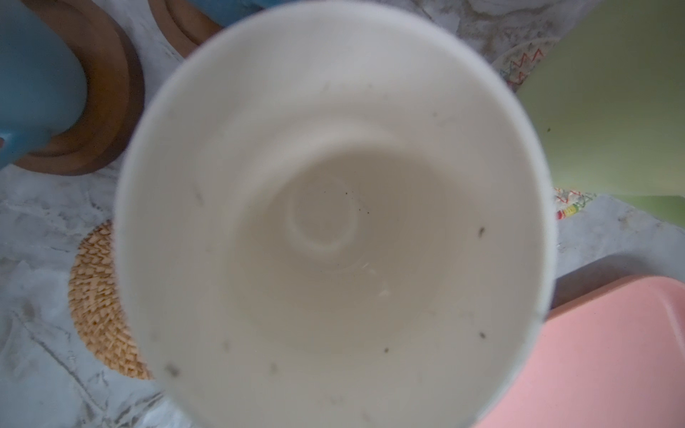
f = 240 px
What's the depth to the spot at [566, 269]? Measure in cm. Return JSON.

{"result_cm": 15.5}

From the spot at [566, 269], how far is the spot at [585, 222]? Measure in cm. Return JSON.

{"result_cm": 3.1}

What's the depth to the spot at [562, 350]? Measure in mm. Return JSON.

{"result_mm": 154}

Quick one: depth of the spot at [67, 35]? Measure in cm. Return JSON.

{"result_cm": 13.9}

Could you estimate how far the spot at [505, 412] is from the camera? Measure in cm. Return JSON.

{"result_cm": 15.6}

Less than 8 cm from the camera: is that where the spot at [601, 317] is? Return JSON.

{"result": false}

